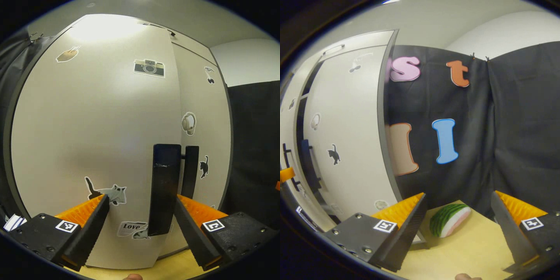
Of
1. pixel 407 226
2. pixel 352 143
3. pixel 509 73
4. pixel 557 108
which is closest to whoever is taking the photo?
pixel 407 226

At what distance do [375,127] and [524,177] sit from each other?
853 mm

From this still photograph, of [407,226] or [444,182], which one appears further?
[444,182]

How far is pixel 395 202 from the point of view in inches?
11.20

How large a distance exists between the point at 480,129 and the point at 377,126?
69.6 centimetres

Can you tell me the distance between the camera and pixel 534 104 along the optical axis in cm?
49.0

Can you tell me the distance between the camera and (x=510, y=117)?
2.193 feet

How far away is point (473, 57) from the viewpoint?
80.1 centimetres

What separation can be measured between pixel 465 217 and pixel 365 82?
2.259ft

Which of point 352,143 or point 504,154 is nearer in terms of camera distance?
point 352,143

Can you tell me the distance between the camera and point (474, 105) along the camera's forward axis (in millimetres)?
769

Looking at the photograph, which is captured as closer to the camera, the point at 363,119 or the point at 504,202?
the point at 504,202

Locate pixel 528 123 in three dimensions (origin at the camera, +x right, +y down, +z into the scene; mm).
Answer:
(645, -124, 546)

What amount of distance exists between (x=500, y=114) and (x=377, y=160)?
0.86m

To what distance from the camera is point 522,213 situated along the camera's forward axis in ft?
0.20

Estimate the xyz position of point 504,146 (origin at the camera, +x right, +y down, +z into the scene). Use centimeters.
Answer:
(58.2, 5.1, 73.1)

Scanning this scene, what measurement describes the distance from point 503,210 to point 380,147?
268mm

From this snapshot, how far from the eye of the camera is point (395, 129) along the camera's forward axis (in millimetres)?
605

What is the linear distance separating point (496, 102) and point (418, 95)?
582 mm

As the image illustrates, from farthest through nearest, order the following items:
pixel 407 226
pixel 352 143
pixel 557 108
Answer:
pixel 557 108
pixel 352 143
pixel 407 226

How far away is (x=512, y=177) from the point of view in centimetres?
63.6

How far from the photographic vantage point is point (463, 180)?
2.442ft

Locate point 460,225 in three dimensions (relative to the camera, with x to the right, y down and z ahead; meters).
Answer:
(0.158, 0.466, 0.451)
